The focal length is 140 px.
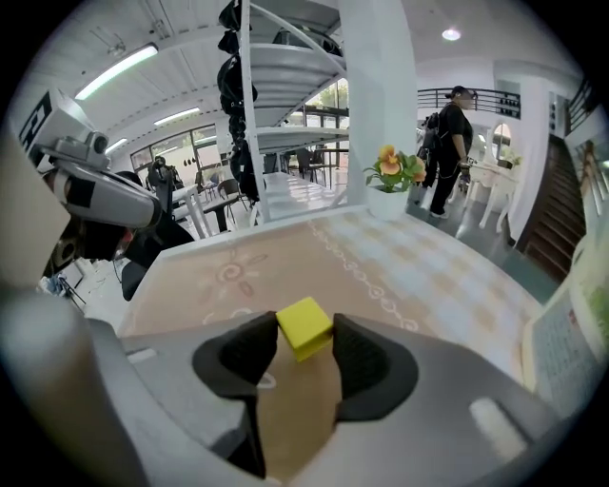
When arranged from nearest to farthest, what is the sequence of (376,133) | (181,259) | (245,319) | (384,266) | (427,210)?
(245,319)
(384,266)
(181,259)
(376,133)
(427,210)

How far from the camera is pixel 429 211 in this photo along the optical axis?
1.620 m

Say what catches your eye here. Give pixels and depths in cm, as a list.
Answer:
- block (307, 321): 9.7 cm

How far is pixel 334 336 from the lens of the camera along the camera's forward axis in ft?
0.307

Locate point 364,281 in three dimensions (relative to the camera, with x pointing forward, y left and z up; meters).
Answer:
(0.167, -0.072, -0.046)

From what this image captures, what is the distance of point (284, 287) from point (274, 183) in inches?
62.59

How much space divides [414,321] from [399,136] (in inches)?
26.12

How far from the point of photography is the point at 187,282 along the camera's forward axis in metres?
0.177

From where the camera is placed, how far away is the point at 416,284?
0.151 metres

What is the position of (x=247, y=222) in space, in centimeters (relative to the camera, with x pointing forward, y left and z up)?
(221.5, 95.5, 35.5)

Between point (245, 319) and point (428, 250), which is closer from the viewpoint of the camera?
point (245, 319)

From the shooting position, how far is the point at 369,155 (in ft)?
1.699

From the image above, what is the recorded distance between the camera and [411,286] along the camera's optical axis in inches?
5.91

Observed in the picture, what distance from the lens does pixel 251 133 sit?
44.8 cm

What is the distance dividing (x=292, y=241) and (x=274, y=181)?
1601 mm

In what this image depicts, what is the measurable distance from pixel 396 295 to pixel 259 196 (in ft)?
2.015

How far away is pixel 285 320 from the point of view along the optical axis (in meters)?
0.097

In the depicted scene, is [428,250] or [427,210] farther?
[427,210]
